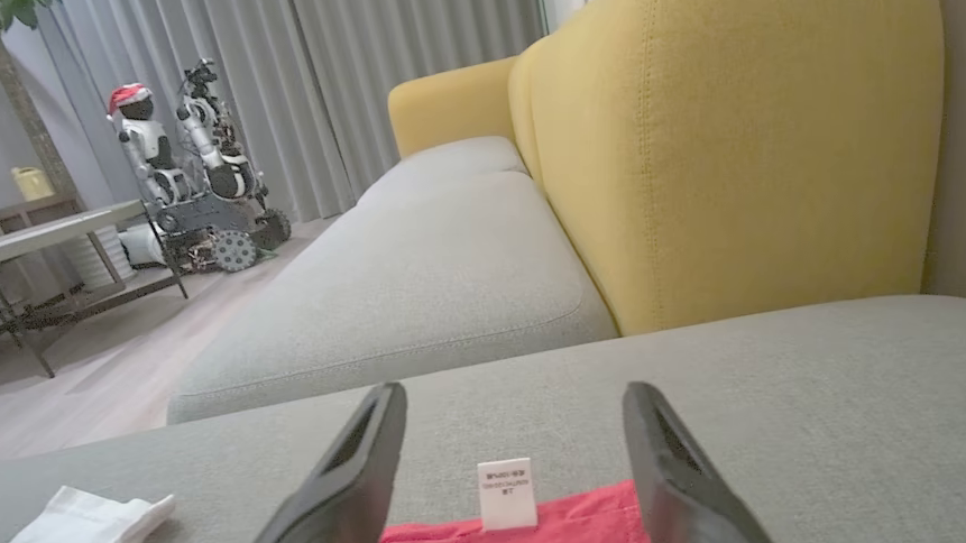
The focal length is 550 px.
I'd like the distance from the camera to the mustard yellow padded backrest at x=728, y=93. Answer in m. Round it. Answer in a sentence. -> From where the picture was taken, the mustard yellow padded backrest at x=728, y=93 is about 0.48 m away.
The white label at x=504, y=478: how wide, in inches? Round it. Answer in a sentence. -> To fit around the white label at x=504, y=478, the fingers should spread 1 in.
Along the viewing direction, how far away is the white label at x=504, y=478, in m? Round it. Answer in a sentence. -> From the viewpoint of this photo, the white label at x=504, y=478 is 0.29 m away.
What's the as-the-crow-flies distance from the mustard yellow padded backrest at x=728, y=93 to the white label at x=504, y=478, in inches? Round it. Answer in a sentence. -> Measured in 3D, the distance from the mustard yellow padded backrest at x=728, y=93 to the white label at x=504, y=478 is 16 in.
